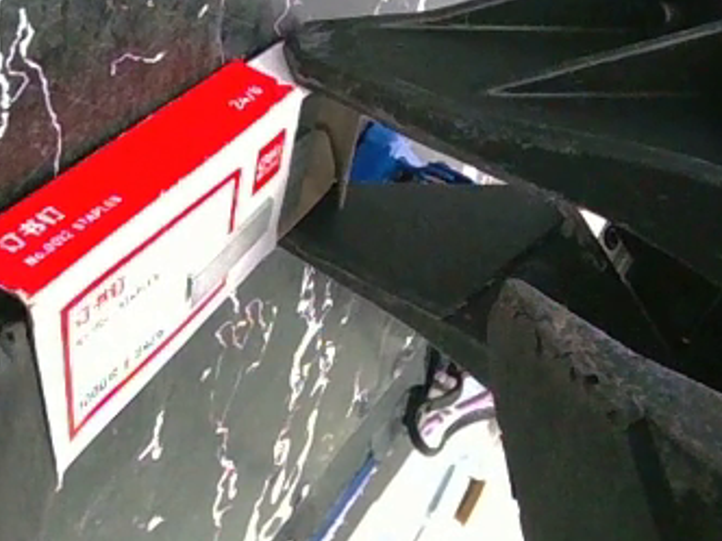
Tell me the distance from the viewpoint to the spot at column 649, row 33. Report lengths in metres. ~0.186 m.
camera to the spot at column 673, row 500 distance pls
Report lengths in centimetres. ~8.3 cm.
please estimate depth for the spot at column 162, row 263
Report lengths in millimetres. ~146 mm.
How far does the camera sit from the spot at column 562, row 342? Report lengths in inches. ~4.5 in.
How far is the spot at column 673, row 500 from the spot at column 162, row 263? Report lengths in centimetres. ~8.7 cm.
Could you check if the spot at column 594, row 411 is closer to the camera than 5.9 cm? No.
